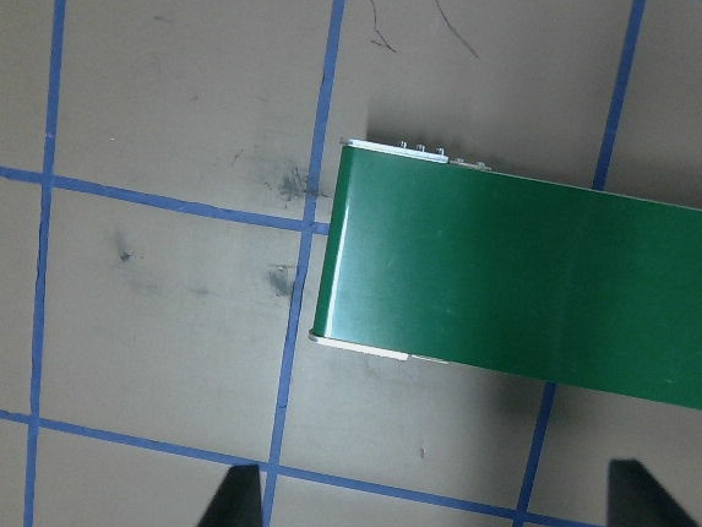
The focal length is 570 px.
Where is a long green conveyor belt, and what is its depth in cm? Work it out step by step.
Position in the image: (587, 288)
Opposite edges: (541, 378), (575, 188)
Size in the image = √((575 − 541)² + (378 − 188)²) = 193 px
Real size ≈ 14.6 cm
Depth = focal length × real size / size in the image = 570 × 14.6 / 193 = 43.1 cm
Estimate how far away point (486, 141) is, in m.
0.480
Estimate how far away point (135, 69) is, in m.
0.490
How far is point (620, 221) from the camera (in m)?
0.414
